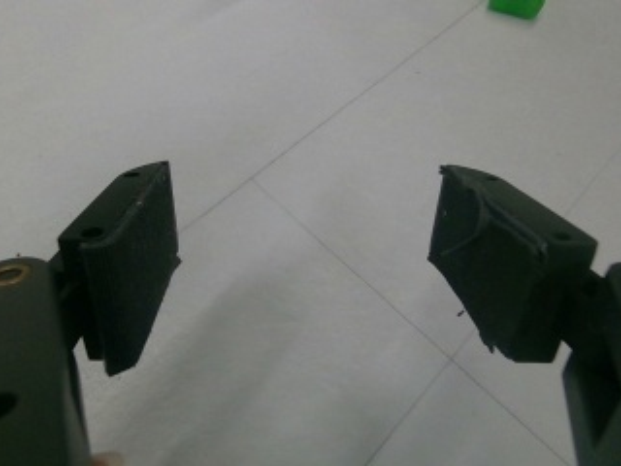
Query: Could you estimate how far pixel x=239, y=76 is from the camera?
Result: roughly 185 mm
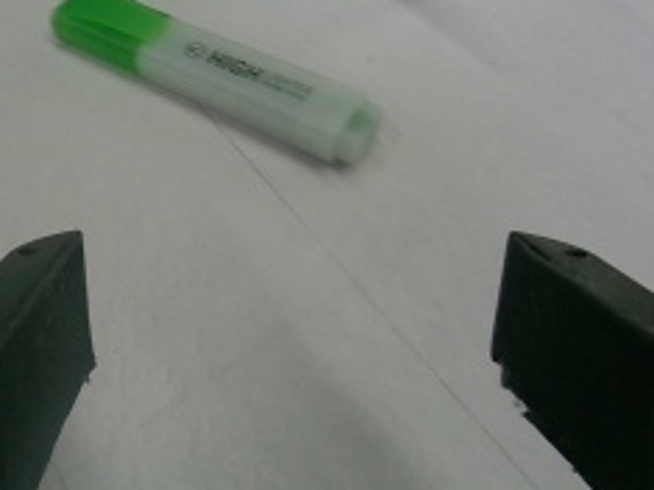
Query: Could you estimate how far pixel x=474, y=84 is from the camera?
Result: roughly 217 mm
